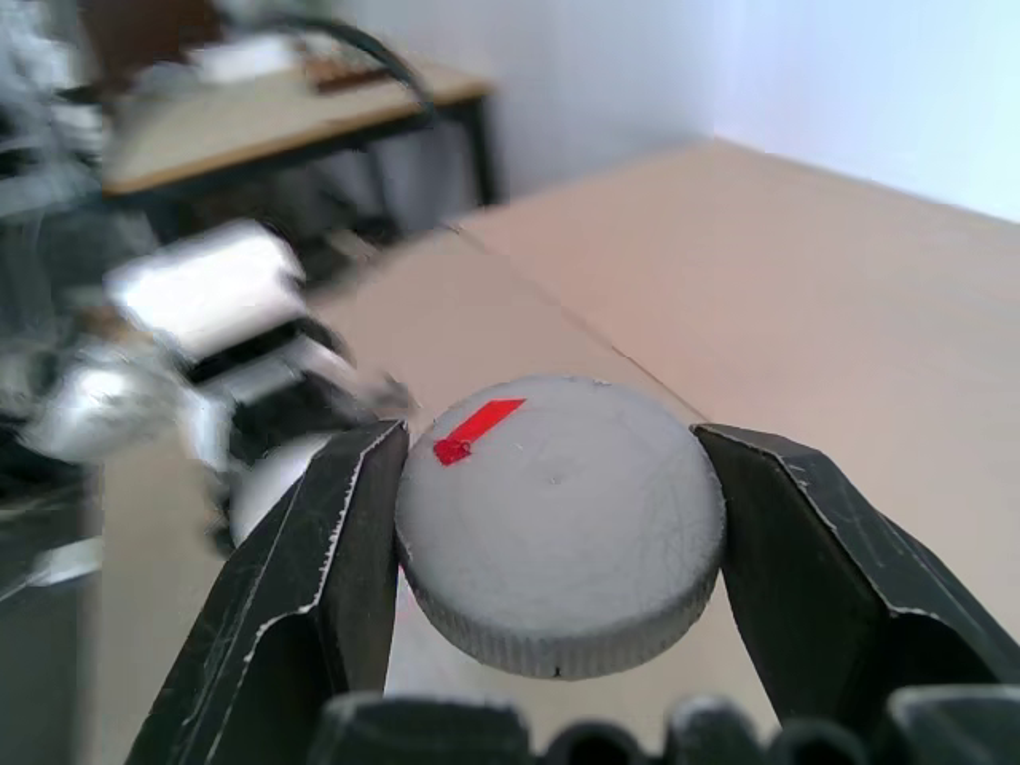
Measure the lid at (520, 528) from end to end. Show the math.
Real size ≈ 4.4 cm
Edges: (397, 528), (724, 528)
Size in the image = 724 - 397 = 327 px
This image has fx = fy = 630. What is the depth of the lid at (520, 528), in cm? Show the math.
Distance from the camera = focal length · real size / size in the image = 630 · 4.4 / 327 = 8.5 cm
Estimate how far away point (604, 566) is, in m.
0.079
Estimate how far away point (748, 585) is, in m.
0.082
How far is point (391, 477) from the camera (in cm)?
9.0
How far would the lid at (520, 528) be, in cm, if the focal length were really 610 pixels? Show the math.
Distance from the camera = focal length · real size / size in the image = 610 · 4.4 / 327 = 8.2 cm
